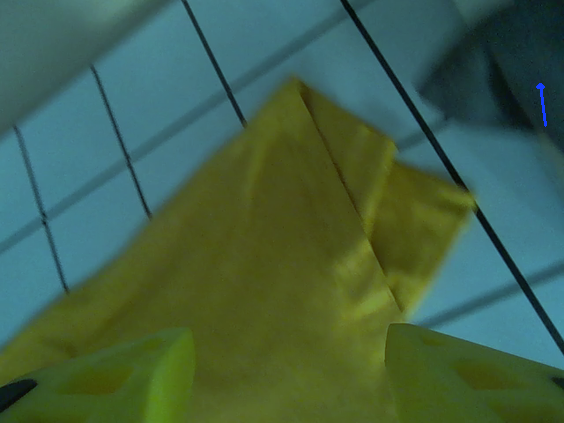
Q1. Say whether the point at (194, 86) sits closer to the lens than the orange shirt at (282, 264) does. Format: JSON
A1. {"estimate": false}

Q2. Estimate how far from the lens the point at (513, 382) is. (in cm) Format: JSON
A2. {"estimate_cm": 6}

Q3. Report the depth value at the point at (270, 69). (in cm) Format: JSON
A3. {"estimate_cm": 25}

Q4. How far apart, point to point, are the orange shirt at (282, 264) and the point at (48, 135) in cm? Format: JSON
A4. {"estimate_cm": 25}

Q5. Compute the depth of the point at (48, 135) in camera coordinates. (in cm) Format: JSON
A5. {"estimate_cm": 31}

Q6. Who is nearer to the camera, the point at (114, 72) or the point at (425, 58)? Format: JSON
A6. {"estimate": "point at (425, 58)"}

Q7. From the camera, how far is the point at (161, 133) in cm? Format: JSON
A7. {"estimate_cm": 27}

